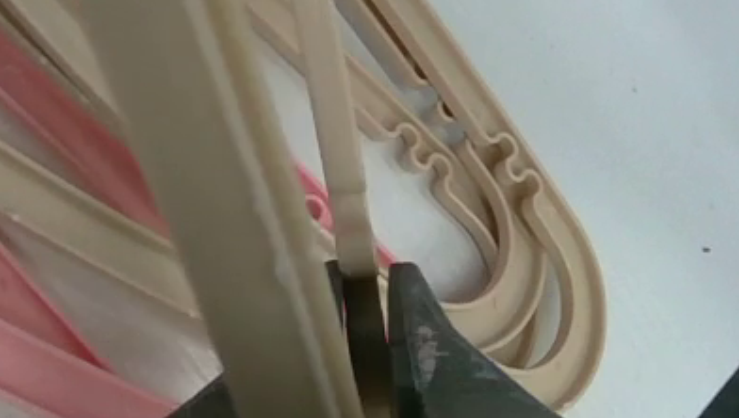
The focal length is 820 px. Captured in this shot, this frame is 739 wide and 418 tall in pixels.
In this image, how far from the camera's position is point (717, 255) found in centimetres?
31.2

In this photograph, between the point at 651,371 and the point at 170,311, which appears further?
the point at 651,371

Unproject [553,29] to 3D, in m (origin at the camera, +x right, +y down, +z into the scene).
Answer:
(0.069, -0.068, 0.304)

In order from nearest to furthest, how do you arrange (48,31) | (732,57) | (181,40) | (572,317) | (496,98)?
(181,40)
(48,31)
(572,317)
(496,98)
(732,57)

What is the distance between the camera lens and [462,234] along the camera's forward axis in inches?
10.55

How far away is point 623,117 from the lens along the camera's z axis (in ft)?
1.012

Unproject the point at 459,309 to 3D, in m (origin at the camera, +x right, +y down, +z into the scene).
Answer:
(0.027, 0.030, 0.245)

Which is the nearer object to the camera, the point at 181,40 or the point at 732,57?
the point at 181,40

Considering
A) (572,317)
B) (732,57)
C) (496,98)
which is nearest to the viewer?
(572,317)

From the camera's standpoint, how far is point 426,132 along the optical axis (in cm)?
26.5

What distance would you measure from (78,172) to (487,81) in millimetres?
143

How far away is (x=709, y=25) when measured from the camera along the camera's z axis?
338 millimetres

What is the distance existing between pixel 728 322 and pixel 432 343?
24.1 centimetres

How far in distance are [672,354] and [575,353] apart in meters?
0.059

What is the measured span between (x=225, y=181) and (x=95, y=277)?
0.554ft

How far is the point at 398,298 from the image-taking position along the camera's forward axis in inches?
4.87

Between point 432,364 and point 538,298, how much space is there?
6.55 inches

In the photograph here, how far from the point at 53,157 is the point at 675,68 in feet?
0.782

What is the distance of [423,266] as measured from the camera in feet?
0.852

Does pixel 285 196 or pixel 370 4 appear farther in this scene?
pixel 370 4

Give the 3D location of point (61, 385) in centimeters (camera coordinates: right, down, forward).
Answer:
(-7.4, 4.2, 19.6)

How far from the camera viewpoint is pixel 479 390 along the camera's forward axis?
0.295 feet

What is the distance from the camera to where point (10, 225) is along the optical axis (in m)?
0.202
